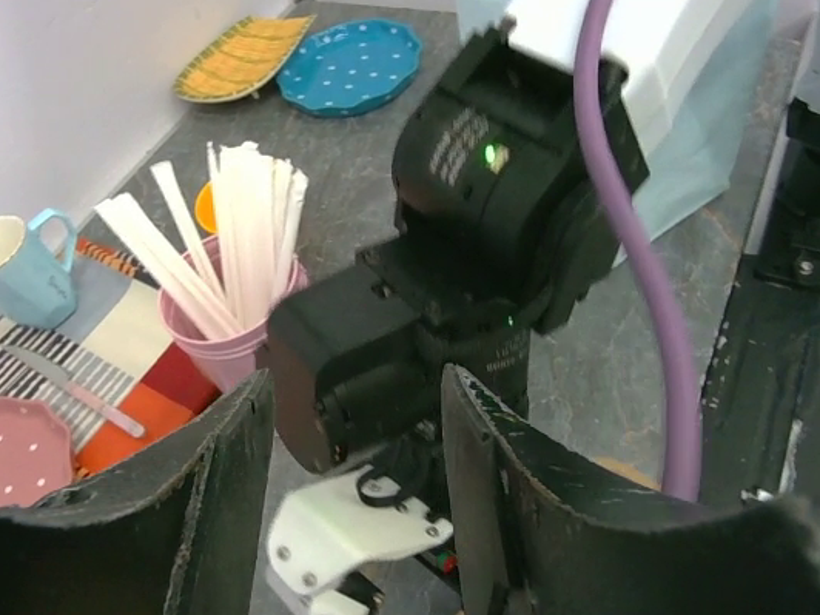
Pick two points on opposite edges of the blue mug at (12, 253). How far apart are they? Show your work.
Actual size ≈ 10.7 cm
Endpoints: (12, 216), (12, 319)
Size in pixels = 319 - 216 = 103 px
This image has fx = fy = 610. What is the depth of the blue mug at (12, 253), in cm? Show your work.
Distance from the camera = focal length · actual size / size in pixels = 610 · 10.7 / 103 = 63.4 cm
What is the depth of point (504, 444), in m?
0.097
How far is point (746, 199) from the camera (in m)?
0.566
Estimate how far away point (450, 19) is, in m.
0.854
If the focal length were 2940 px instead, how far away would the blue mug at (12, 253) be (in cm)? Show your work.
Distance from the camera = focal length · actual size / size in pixels = 2940 · 10.7 / 103 = 305.4 cm
